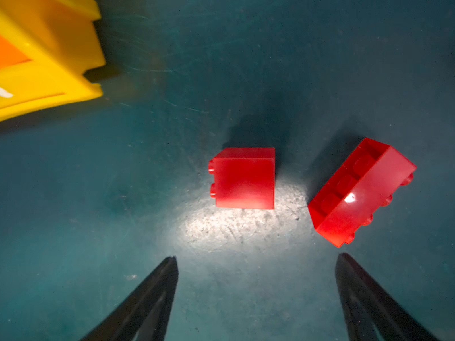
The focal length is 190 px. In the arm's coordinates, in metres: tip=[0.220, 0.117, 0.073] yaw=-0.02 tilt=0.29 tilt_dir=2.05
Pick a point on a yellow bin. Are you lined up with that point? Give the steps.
Yellow bin: pixel (37, 40)
Where the gripper would land: (258, 207)
Error right in the image ~ -0.106 m
Error up in the image ~ 0.103 m
Image right, in the arm's axes = (cos(yaw), sin(yaw)) = (cos(-0.02), sin(-0.02)) = (1.000, -0.020)
Image up, in the arm's axes = (-sin(yaw), cos(yaw)) = (0.020, 1.000)
Move = error right * image right + error up * image up = -0.106 * (1.000, -0.020) + 0.103 * (0.020, 1.000) = (-0.104, 0.105) m
Goal = tip + move = (0.220, 0.117) + (-0.104, 0.105) = (0.116, 0.222) m
Distance to move = sqrt((-0.104)**2 + 0.105**2) = 0.148 m
Lined up (within 0.02 m)? 0.148 >= 0.02, so no
